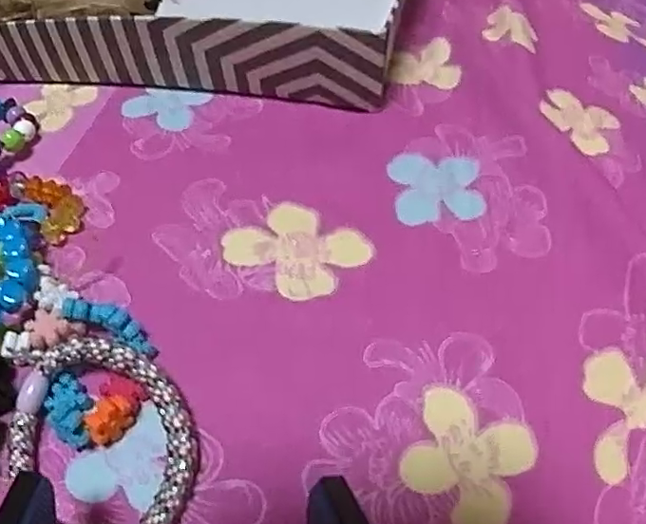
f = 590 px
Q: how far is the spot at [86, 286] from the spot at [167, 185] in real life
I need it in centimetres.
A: About 4.9 centimetres
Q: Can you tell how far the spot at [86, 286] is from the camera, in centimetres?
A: About 17.6 centimetres
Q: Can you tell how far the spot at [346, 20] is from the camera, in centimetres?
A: About 27.6 centimetres
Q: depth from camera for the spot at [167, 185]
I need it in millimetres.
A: About 204 millimetres
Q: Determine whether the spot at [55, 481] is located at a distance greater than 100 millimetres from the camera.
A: Yes
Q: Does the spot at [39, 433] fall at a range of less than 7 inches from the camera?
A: Yes
